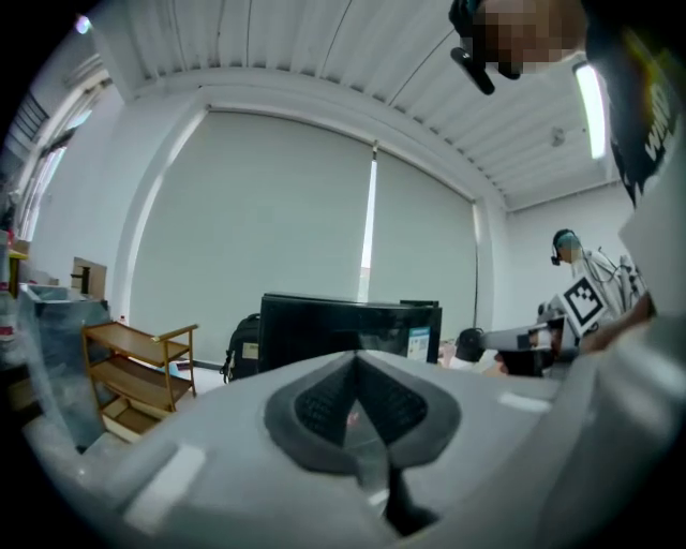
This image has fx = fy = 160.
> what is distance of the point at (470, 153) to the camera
172.1cm
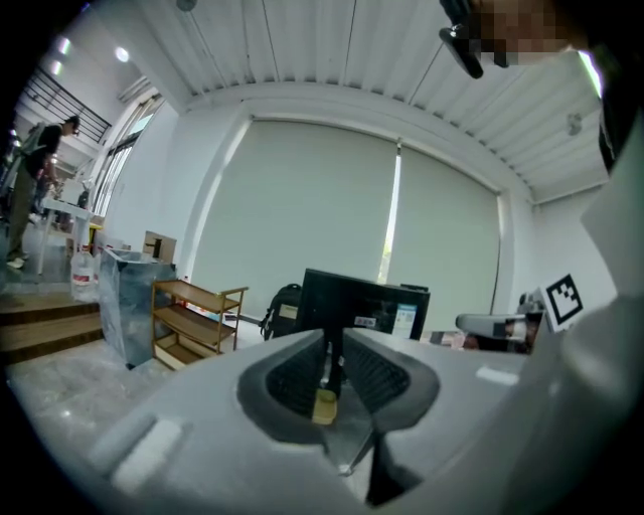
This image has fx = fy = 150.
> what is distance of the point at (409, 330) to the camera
42.7cm
